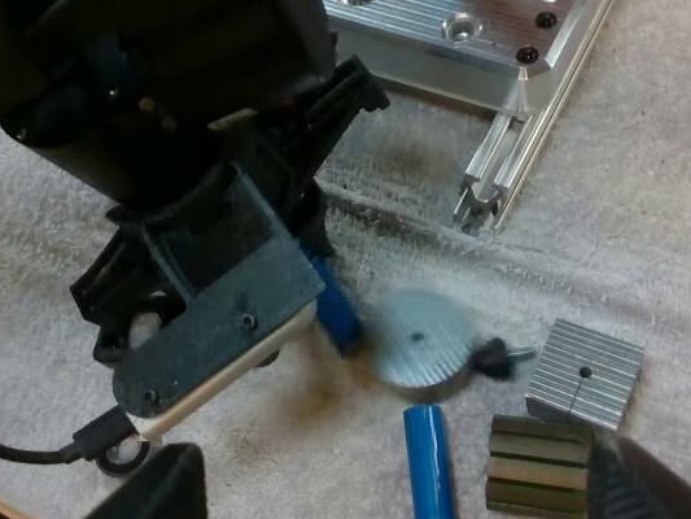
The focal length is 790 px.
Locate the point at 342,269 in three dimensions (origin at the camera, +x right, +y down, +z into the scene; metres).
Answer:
(-0.001, 0.005, 0.415)

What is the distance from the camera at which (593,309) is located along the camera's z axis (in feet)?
1.24

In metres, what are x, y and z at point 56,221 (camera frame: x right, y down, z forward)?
(-0.169, -0.022, 0.467)

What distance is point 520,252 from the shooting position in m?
0.40

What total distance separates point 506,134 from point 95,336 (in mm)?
242

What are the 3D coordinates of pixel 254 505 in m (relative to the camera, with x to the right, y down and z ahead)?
(-0.043, 0.115, 0.370)

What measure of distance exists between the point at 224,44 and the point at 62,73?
2.06 inches

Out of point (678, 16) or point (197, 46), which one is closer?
point (197, 46)

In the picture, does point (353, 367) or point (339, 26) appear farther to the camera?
point (339, 26)

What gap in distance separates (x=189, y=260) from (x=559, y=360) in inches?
6.46

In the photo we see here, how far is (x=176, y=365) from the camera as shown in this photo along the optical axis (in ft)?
0.91

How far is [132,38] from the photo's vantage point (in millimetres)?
230

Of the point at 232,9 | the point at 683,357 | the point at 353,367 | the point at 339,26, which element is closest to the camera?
the point at 232,9

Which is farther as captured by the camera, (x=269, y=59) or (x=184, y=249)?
(x=184, y=249)

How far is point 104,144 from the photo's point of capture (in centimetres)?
25.9

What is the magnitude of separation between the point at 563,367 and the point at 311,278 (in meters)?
0.13

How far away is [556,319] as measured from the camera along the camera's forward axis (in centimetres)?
35.1

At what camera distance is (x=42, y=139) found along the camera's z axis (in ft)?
0.84

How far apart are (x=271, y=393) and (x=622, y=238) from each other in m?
0.19

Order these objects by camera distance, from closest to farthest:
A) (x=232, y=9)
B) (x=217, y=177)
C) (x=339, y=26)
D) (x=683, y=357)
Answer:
(x=232, y=9) → (x=217, y=177) → (x=683, y=357) → (x=339, y=26)

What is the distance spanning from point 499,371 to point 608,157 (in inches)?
5.12

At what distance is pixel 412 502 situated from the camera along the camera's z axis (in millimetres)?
354

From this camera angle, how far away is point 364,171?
438mm
